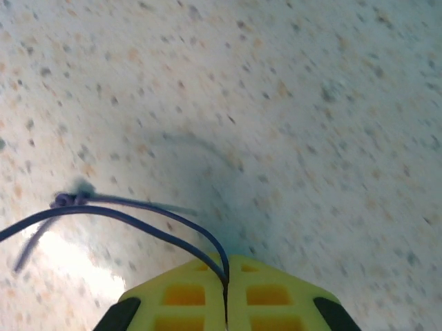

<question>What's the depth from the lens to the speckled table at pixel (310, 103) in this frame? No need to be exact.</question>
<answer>4 inches</answer>
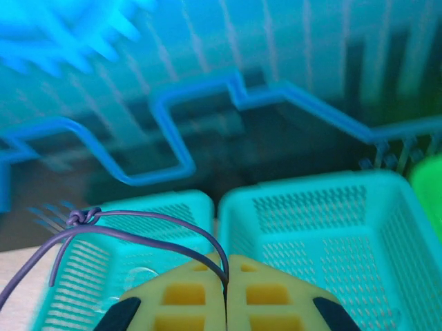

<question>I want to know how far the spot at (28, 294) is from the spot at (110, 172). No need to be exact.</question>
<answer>13 inches</answer>
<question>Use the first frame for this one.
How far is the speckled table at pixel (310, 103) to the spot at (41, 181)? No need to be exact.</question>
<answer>4 inches</answer>
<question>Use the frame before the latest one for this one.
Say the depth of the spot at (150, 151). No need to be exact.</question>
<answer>4 inches</answer>
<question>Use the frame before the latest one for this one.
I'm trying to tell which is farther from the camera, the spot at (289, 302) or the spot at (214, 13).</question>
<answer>The spot at (214, 13)</answer>
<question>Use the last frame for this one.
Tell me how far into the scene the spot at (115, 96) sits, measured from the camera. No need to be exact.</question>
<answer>13 inches</answer>
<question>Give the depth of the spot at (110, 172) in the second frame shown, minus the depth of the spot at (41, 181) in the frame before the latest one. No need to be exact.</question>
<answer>13 inches</answer>
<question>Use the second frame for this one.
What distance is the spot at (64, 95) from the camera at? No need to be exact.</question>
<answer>13 inches</answer>
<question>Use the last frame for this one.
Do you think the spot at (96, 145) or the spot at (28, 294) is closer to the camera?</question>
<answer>The spot at (96, 145)</answer>
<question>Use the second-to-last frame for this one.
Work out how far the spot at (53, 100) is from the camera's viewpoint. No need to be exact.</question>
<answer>4 inches</answer>
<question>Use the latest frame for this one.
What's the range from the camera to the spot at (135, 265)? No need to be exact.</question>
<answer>20 inches</answer>
